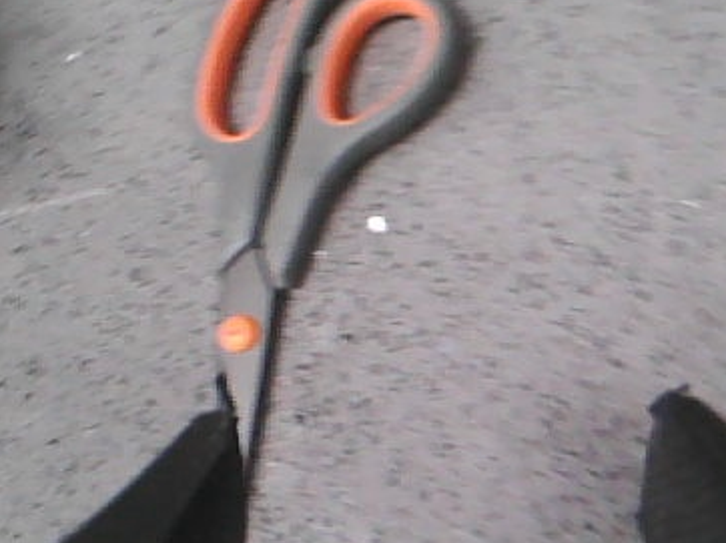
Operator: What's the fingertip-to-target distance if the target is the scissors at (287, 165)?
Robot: Approximately 16.9 centimeters
